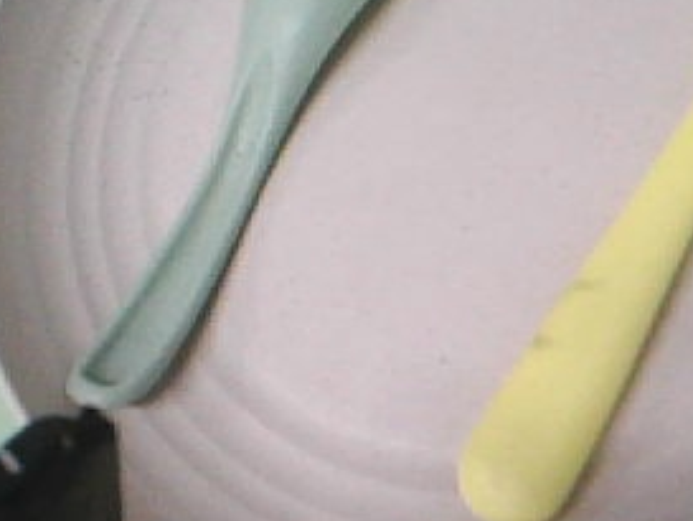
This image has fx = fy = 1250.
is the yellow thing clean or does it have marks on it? it has some dark marks
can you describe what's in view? there's a pale pinkish surface with curved ridges, and two utensil-like things lie across it. one is a muted green handle with a groove on the left, and the other is a yellow handle with a rounded end on the right. a dark part pokes in at the bottom left corner.
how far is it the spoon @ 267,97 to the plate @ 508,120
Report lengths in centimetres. 5.5 cm
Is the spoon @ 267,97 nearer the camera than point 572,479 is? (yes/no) no
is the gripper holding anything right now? it doesn't look like it's gripping anything, though the dark part at the bottom left is right by the end of the green handle.
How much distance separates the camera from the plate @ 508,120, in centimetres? 27.8 cm
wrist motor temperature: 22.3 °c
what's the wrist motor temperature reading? 22.3 °c
